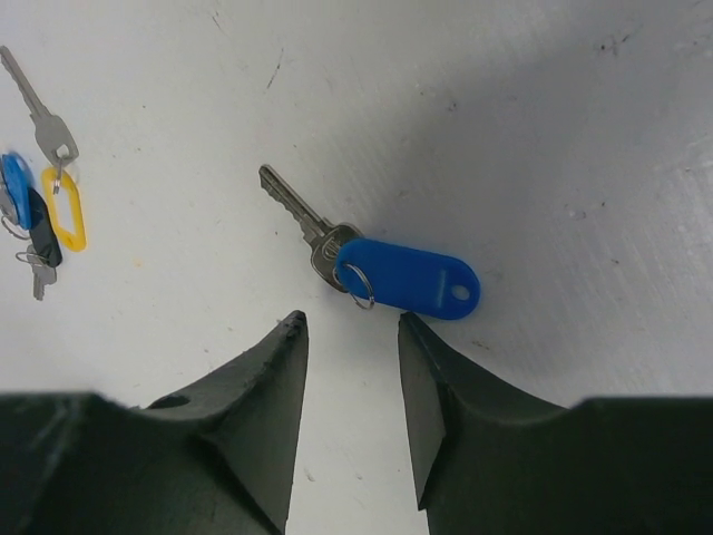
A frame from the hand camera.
Q1. If a wiper moved rightward across the whole photo, which would it pass later, the blue tag near 427,283 or the yellow-tagged key near 72,240?
A1. the blue tag

Q2. Which side of the yellow-tagged key near 72,240 needs a block so the blue tag near 427,283 can't slide sideways into it, left or right, from the camera's view?
A2. right

Q3. If the camera moved only as far as the yellow-tagged key near 72,240 is away, would it still fall short of the blue tag near 427,283?
A3. no

